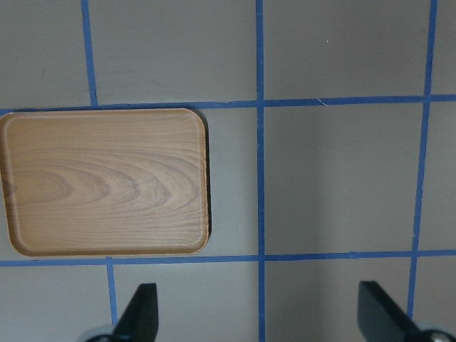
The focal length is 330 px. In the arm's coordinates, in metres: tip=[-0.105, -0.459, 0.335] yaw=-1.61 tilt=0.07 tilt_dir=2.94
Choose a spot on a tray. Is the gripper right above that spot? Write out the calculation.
Tray: pixel (98, 182)
Spot straight below the gripper: (240, 171)
Error right in the picture ≈ -0.217 m
Error up in the picture ≈ -0.015 m
Picture right, in the arm's axes = (cos(yaw), sin(yaw)) = (cos(-1.61), sin(-1.61)) = (-0.039, -0.999)
Picture up, in the arm's axes = (-sin(yaw), cos(yaw)) = (0.999, -0.039)
Move = error right × picture right + error up × picture up = -0.217 × (-0.039, -0.999) + (-0.015) × (0.999, -0.039) = (-0.007, 0.217) m
New position = tip + move = (-0.105, -0.459) + (-0.007, 0.217) = (-0.112, -0.242) m
Length of the move = √((-0.007)² + 0.217²) = 0.217 m
Lined up (within 0.02 m)? 0.217 ≥ 0.02, so no
